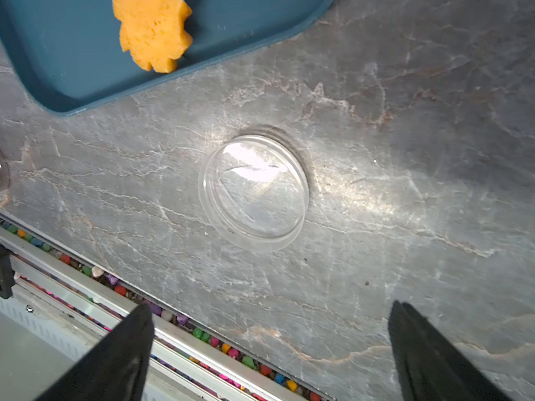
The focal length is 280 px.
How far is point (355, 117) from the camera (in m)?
0.14
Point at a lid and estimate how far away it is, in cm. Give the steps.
Position in the image: (253, 183)
Edge pixels: (229, 141), (282, 247)
Apparent size = √((282 − 229)² + (247 − 141)²) = 119 px
Physical size ≈ 6.9 cm
Depth = focal length × physical size ÷ apparent size = 280 × 6.9 ÷ 119 = 16.2 cm
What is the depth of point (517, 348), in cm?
14.8
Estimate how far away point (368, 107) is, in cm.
13.2
